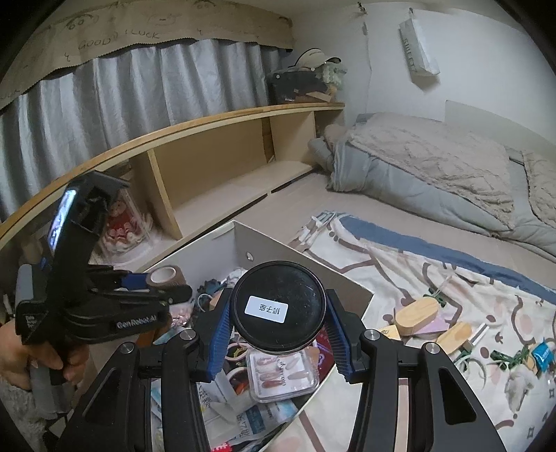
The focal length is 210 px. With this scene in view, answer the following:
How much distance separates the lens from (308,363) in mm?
210

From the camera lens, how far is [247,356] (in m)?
0.224

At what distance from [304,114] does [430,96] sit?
2.107ft

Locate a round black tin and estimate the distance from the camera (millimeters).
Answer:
(279, 309), 96 millimeters

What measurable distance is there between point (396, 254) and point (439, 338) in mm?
207

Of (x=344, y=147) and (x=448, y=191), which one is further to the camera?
(x=344, y=147)

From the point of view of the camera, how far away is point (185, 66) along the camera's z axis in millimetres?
572

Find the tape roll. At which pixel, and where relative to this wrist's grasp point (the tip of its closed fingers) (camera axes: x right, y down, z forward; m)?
(166, 276), offset (-0.119, 0.002, 0.069)

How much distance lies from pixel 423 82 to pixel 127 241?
1.324 metres

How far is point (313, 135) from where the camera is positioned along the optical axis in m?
0.850

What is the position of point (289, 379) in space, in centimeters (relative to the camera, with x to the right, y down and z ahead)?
(1.0, 15.0, 19.5)

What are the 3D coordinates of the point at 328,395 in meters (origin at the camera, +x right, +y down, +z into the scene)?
(0.066, 0.210, 0.229)

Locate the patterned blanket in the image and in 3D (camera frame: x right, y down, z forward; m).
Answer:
[434,264], at (0.325, 0.053, 0.363)

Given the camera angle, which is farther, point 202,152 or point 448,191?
point 202,152

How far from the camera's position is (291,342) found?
8.7 centimetres

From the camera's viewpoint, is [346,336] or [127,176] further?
[127,176]

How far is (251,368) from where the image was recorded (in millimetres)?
210

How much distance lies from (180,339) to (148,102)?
826 mm

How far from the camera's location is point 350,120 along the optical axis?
1.007 metres

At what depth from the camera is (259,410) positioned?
0.178m

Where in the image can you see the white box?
[302,250]
